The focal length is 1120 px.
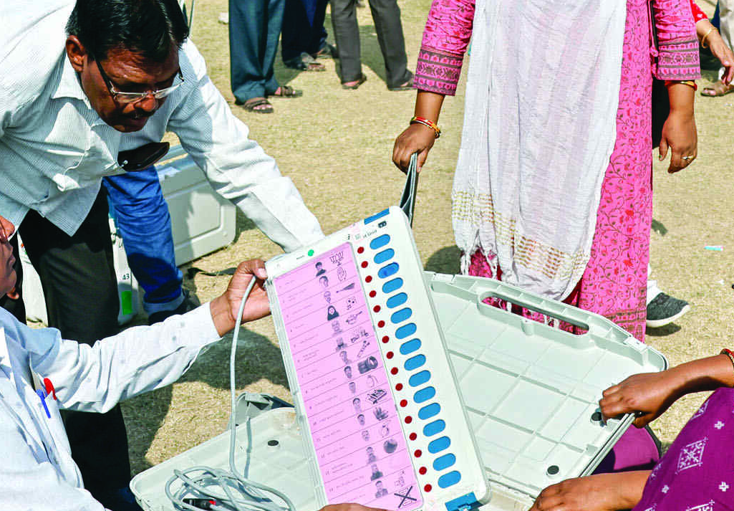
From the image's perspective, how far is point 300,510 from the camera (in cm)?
212

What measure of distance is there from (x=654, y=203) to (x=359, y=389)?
11.5 feet

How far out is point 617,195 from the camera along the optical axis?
2992mm

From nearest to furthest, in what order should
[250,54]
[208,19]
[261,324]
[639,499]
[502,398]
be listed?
1. [639,499]
2. [502,398]
3. [261,324]
4. [250,54]
5. [208,19]

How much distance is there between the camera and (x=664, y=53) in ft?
9.63

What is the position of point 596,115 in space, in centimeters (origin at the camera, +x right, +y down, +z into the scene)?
(59, -36, 287)

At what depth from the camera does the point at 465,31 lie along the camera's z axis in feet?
10.1

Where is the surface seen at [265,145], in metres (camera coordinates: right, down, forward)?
(-0.53, -0.58, 6.03)

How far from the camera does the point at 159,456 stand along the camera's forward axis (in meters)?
3.34

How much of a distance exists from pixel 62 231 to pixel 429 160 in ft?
10.7

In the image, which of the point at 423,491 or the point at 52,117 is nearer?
the point at 423,491

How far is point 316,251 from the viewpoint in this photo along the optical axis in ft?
7.11

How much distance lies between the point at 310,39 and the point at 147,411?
14.3 feet

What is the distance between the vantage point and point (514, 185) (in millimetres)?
3043

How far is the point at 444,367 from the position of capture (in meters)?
1.91

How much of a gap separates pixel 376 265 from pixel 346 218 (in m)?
2.99

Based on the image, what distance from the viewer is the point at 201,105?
2664 millimetres

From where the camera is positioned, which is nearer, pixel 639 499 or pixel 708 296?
pixel 639 499

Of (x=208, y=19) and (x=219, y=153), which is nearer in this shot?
(x=219, y=153)

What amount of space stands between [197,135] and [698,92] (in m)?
4.92

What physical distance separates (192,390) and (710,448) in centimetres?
241

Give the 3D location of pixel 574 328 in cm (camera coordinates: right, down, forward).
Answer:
(48, 17, 254)

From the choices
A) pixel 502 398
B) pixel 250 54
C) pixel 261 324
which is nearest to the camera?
pixel 502 398
